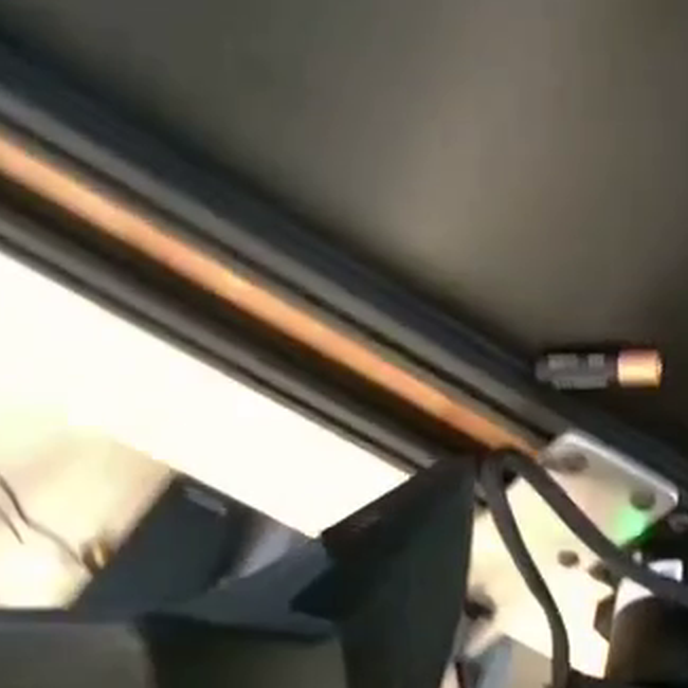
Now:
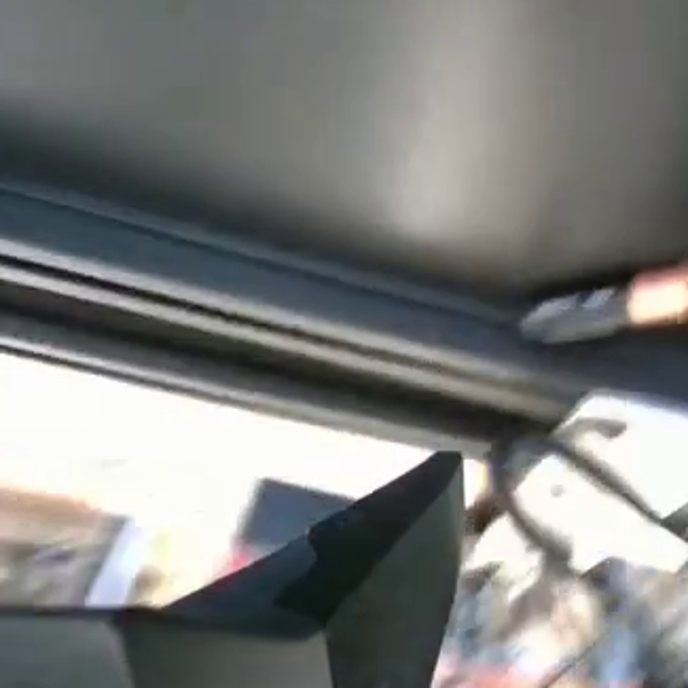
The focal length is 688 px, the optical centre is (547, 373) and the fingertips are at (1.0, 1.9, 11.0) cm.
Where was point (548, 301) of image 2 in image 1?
[557, 356]
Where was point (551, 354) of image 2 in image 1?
[547, 397]
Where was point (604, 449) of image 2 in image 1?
[565, 480]
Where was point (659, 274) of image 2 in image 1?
[639, 353]
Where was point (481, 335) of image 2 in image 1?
[500, 372]
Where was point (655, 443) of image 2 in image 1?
[602, 483]
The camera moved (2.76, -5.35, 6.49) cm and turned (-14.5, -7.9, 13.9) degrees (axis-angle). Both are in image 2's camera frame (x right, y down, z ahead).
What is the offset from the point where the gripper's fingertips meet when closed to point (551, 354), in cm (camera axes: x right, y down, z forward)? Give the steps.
Match in image 1: (547, 397)
Lens distortion: small
Corrected for the turn = (547, 397) rotated by (14.5, 7.9, -13.9) degrees = (628, 209)
Parallax in y = 209 - 354 = -145 px
Pixels from centre = 209 - 373 = -164 px
Depth = (focal length * move down - pixels from centre * move ahead) / parallax = (688 * (-5.35) - (-164) * 6.49) / (-145) = (-3680.8 - (-1064.36)) / (-145) = -2616.44 / (-145) = 18.0 cm
Right of the camera = (x - centre x) * depth / focal length = (551 - 547) * 18.0 / 688 = 0.1 cm
Down from the camera = (y - centre y) * depth / focal length = (354 - 373) * 18.0 / 688 = -0.5 cm
From the fingertips = (right, down, depth) - fingertips = (0.1, -0.5, 18.0) - (1.0, 1.9, 11.0) = (-0.9, -2.4, 7.0) cm
Would closing now pinch that exact spot? no
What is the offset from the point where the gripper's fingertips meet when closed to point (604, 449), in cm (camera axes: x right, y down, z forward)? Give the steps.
Match in image 1: (565, 480)
Lens distortion: small
Corrected for the turn = (565, 480) rotated by (14.5, 7.9, -13.9) degrees = (664, 287)
Parallax in y = 287 - 449 = -162 px
Pixels from centre = 287 - 373 = -86 px
Depth = (focal length * move down - pixels from centre * move ahead) / parallax = (688 * (-5.35) - (-86) * 6.49) / (-162) = (-3680.8 - (-558.14)) / (-162) = -3122.66 / (-162) = 19.3 cm
Right of the camera = (x - centre x) * depth / focal length = (604 - 547) * 19.3 / 688 = 1.6 cm
Down from the camera = (y - centre y) * depth / focal length = (449 - 373) * 19.3 / 688 = 2.1 cm
From the fingertips = (right, down, depth) - fingertips = (1.6, 2.1, 19.3) - (1.0, 1.9, 11.0) = (0.6, 0.2, 8.3) cm
Would closing now pinch that exact spot? no
